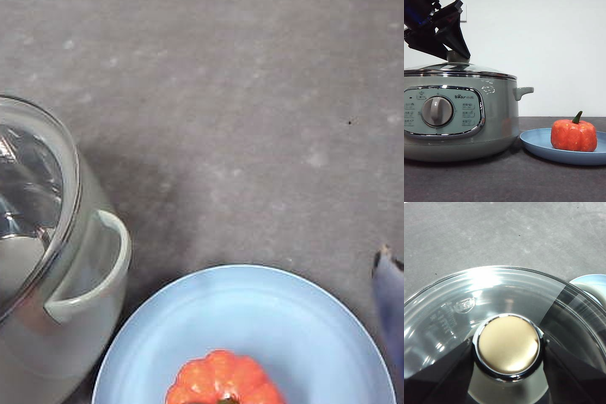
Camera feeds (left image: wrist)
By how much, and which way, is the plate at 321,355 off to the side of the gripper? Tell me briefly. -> Estimate: 9.7 centimeters to the right.
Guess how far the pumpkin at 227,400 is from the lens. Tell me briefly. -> Depth: 32.3 centimeters.
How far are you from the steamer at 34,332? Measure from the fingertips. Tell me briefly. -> Close to 21.7 centimeters.
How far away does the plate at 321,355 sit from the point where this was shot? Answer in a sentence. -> I'd estimate 38.4 centimeters.
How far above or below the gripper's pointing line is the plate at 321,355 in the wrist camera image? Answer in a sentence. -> It's 19.4 centimeters down.
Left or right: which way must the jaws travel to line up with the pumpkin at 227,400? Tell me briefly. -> My answer: right.
